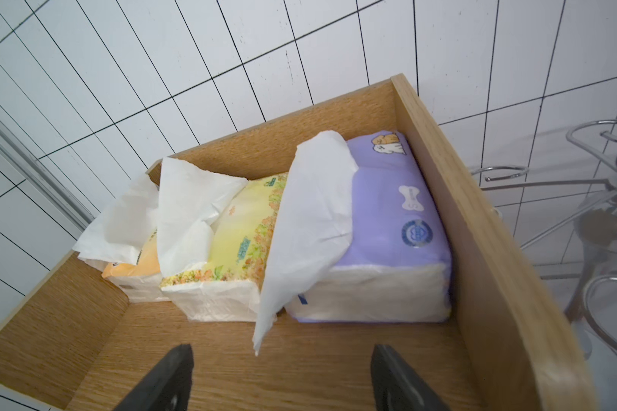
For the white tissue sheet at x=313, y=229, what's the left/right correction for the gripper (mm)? My estimate is 17 millimeters to the right.
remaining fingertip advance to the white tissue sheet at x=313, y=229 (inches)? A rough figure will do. 3 inches more.
